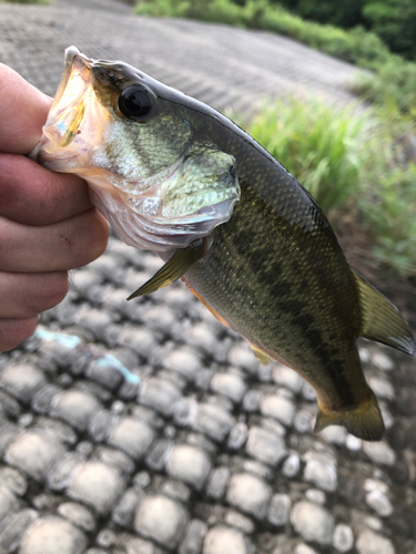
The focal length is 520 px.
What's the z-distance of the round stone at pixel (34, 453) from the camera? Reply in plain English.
From the look of it, the round stone at pixel (34, 453) is 96.9 cm from the camera.

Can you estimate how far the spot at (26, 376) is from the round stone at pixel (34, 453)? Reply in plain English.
distance from the round stone at pixel (34, 453) to the spot at (26, 376) is roughly 18.5 cm

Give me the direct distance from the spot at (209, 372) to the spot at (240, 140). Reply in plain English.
The real-world distance between the spot at (209, 372) and the spot at (240, 140) is approximately 73.8 cm.

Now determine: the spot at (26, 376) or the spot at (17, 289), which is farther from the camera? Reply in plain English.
Of the spot at (26, 376) and the spot at (17, 289), the one sitting further away is the spot at (26, 376).

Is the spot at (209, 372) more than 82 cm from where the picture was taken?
yes

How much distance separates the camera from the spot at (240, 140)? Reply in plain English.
The estimated depth of the spot at (240, 140) from the camera is 67.1 cm.

